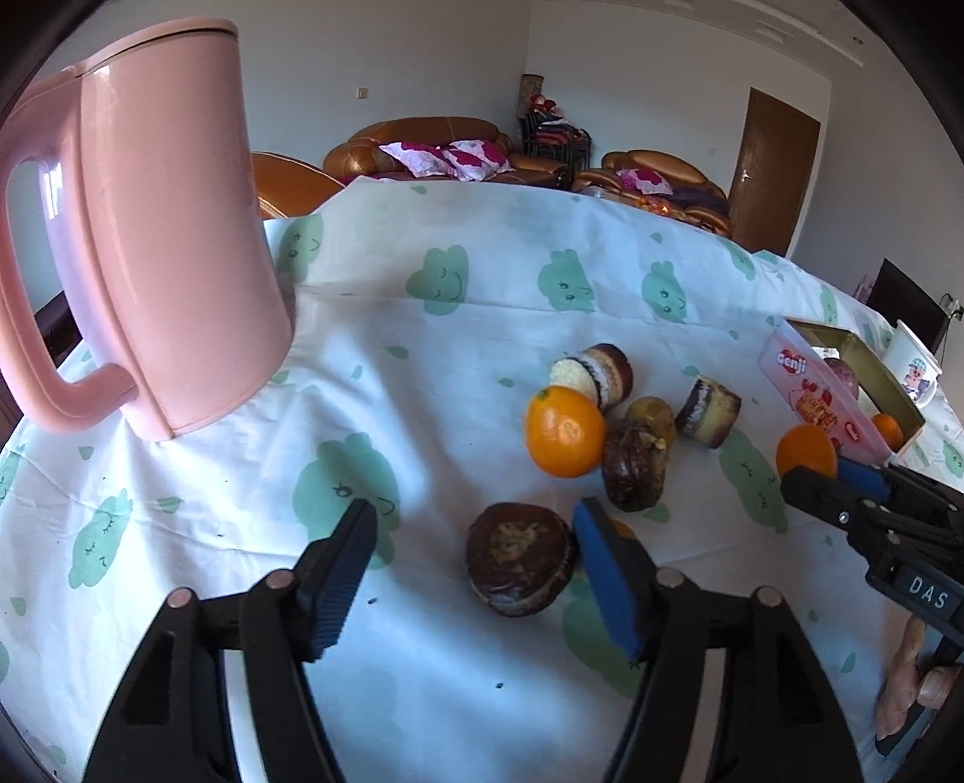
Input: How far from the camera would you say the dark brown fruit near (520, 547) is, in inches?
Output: 3.9 inches
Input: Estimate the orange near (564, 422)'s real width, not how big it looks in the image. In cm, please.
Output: 3.3 centimetres
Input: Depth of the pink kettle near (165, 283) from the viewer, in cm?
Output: 11.7 centimetres
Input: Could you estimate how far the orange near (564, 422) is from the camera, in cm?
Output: 13.9 centimetres
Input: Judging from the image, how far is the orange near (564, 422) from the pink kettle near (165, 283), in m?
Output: 0.186 metres
